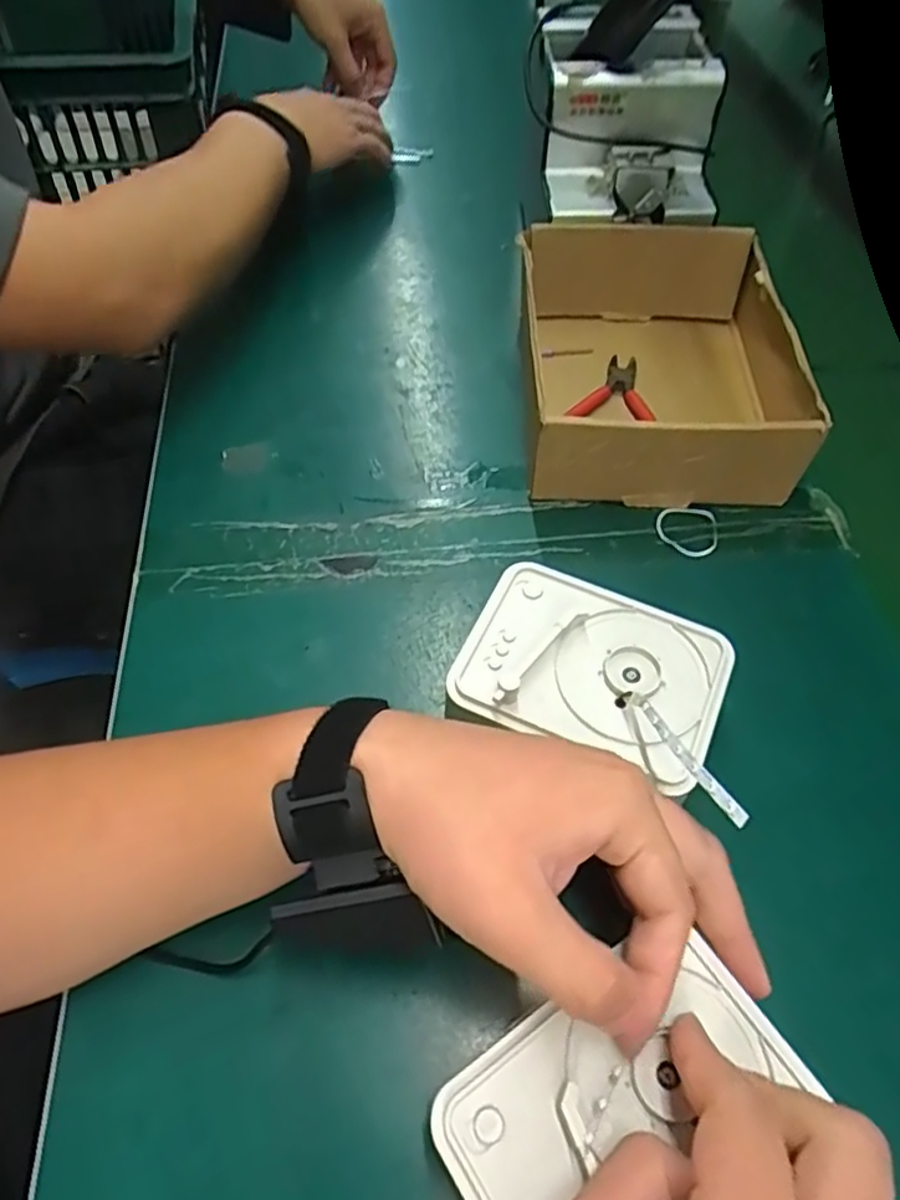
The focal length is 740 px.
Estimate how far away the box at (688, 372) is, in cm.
51.4
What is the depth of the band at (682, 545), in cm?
47.2
